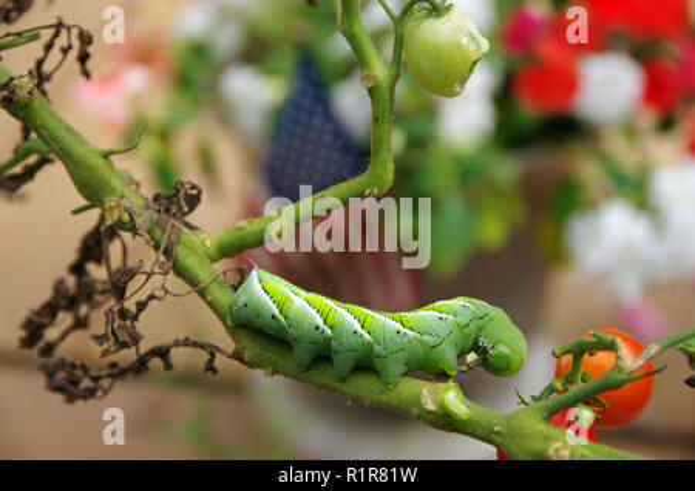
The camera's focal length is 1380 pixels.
1. What's the physical length of the ripening tomato located at 564,423? No need to be exact. Reply in plain English.
Approximately 2 centimeters.
2. In terms of distance to the camera, which is greater: the ripening tomato located at 564,423 or the american flag located at 322,169? Reply in plain English.
The farther one is the american flag.
